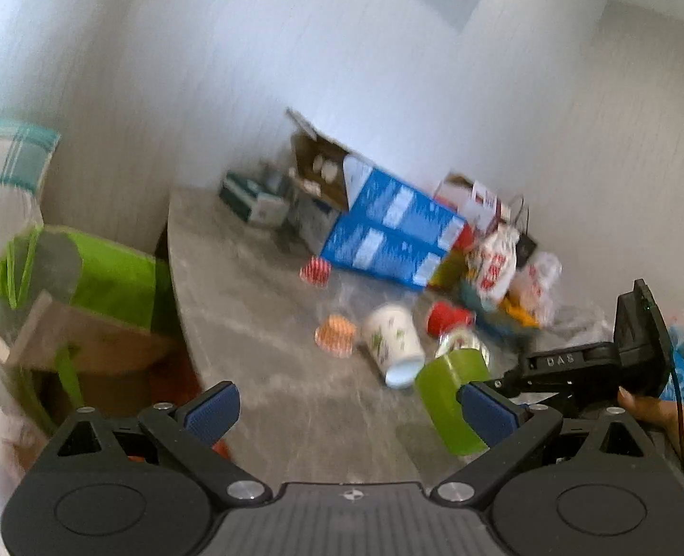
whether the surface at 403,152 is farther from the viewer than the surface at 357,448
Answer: yes
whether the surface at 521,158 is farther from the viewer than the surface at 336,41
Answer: yes
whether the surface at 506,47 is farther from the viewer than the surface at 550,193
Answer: no
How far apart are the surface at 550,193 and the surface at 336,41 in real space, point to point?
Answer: approx. 0.942 meters
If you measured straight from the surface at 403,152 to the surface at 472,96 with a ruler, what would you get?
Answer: approx. 0.308 meters
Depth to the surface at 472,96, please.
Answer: approx. 0.942 meters
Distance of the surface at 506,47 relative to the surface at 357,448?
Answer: approx. 1.200 meters
